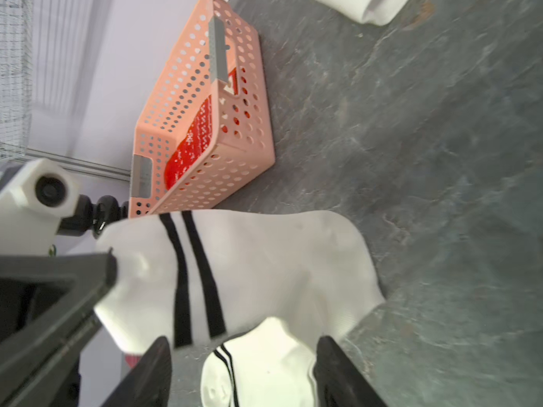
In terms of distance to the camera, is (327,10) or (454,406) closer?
(454,406)

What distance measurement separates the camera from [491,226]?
0.15 m

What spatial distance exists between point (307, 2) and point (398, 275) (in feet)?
0.89

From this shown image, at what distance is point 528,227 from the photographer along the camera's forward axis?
143mm

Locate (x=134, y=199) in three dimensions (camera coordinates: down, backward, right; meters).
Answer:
(-0.007, -0.422, -0.237)

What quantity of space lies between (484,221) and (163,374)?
173mm

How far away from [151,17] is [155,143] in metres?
0.22

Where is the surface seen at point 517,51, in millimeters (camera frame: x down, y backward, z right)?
(-76, -157, 131)

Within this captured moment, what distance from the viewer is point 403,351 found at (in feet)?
0.57

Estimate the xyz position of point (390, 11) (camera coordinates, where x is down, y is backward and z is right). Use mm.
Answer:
(-133, -206, 87)

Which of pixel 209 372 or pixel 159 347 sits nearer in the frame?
pixel 159 347

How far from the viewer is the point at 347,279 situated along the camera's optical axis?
19.2cm

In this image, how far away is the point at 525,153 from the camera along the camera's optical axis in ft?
0.49

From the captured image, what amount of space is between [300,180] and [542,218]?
15.6cm

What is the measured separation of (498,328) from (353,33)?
22.1 centimetres

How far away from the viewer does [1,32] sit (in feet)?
1.15

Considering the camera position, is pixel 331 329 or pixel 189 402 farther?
pixel 189 402

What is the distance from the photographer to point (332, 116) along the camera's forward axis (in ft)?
0.79

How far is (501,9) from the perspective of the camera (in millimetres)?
165

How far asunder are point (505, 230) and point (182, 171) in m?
0.41

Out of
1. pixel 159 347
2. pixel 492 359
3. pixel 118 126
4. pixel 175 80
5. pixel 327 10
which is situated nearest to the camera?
pixel 159 347

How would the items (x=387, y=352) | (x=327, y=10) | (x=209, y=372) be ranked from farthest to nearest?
(x=209, y=372)
(x=327, y=10)
(x=387, y=352)

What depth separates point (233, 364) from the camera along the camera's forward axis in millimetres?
281
